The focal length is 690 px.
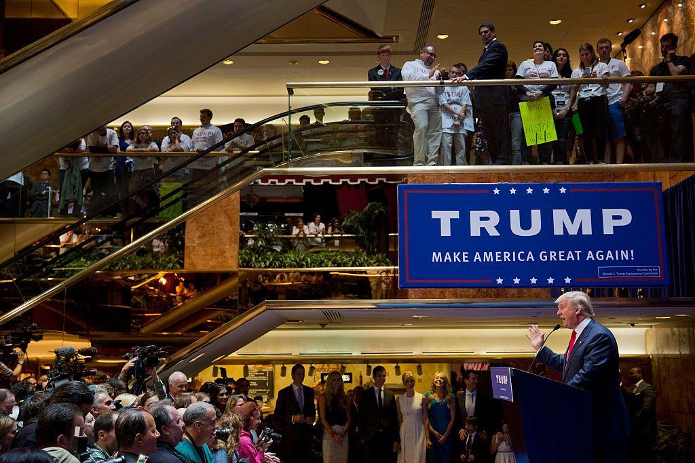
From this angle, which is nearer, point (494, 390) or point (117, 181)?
point (494, 390)

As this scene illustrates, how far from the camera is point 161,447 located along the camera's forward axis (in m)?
3.51

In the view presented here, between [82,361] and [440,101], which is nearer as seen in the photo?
[82,361]

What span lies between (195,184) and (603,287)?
17.4 ft

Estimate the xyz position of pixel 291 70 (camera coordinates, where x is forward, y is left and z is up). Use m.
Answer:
(16.23, 1.31, 3.76)

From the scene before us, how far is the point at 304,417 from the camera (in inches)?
398

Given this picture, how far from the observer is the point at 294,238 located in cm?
896

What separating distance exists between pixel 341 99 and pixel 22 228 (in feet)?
12.9

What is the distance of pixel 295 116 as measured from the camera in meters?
8.77

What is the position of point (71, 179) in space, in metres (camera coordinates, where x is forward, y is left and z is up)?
(8.56, 3.40, 0.64)

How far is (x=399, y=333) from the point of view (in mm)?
12320

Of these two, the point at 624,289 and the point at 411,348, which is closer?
the point at 624,289

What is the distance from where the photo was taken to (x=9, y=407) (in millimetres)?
4328

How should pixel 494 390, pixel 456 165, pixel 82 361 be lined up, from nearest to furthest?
pixel 494 390 → pixel 82 361 → pixel 456 165

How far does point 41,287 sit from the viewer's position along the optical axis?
7.88 m

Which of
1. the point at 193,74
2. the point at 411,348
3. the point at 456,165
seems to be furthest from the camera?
the point at 411,348

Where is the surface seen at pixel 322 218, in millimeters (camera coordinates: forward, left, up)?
(8852, 316, 165)

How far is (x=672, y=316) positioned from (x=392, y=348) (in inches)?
183

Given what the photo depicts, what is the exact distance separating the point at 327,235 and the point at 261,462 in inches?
164

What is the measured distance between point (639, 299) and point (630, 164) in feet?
5.47

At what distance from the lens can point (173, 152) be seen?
934 cm

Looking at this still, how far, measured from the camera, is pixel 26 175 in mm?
7672

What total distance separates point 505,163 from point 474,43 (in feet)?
24.4
